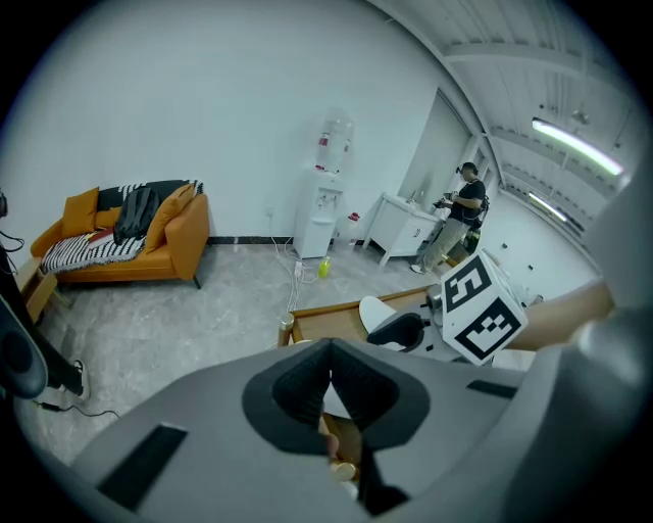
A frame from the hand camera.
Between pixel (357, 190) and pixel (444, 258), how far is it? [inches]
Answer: 52.4in
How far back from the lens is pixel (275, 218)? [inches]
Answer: 59.0in
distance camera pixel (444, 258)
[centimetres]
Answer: 56.8cm
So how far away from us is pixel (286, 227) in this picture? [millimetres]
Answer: 1609mm
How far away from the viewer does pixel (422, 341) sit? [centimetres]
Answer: 15.0cm
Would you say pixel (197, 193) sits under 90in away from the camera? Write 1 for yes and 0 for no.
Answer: 1
